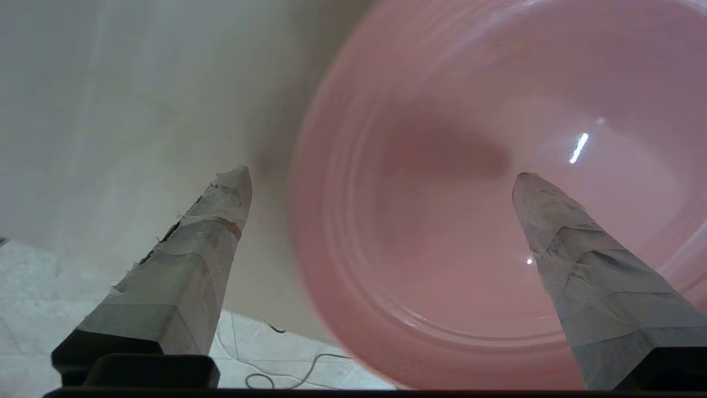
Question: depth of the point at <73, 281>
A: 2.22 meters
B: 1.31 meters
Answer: B

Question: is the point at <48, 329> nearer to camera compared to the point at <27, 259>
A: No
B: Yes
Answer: A

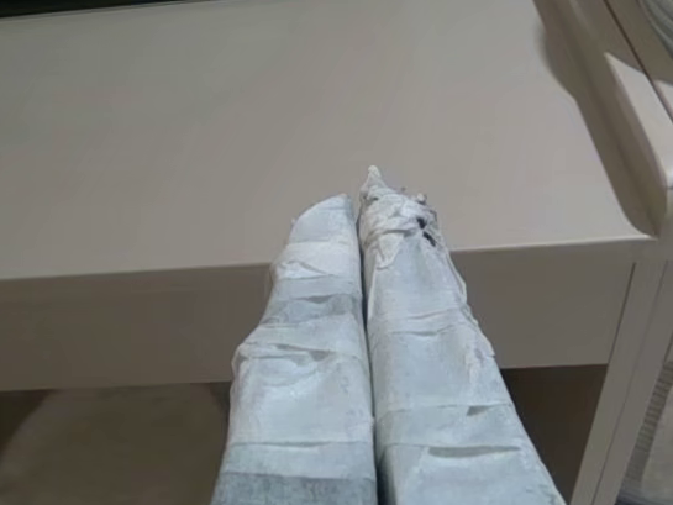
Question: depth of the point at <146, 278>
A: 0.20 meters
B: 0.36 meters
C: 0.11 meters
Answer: B

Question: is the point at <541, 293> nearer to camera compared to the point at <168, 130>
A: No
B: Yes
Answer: B

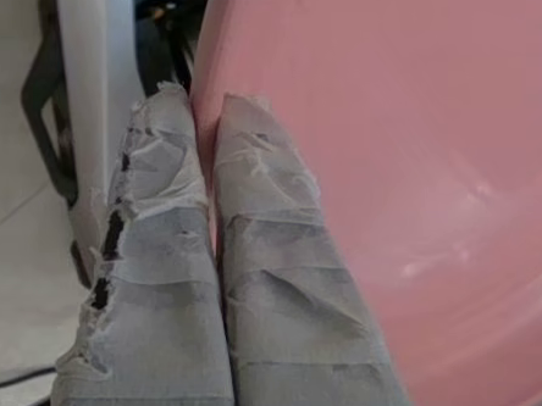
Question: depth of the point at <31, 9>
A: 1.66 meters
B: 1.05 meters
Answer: B

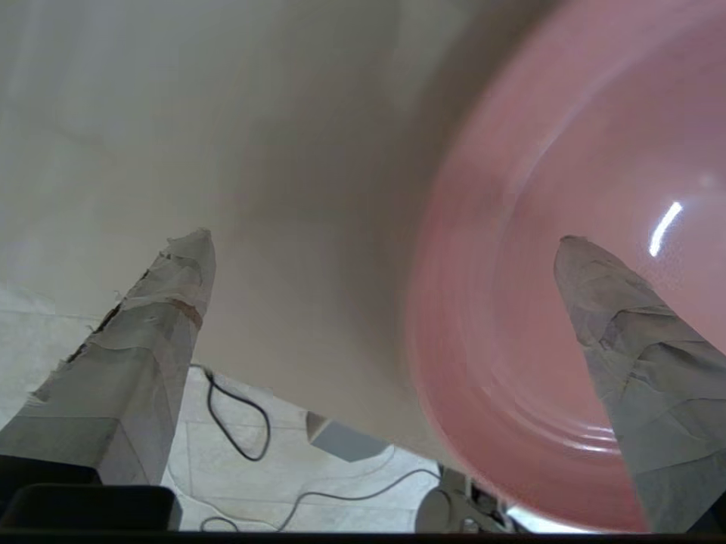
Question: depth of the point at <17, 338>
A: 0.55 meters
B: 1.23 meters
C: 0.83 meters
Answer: B

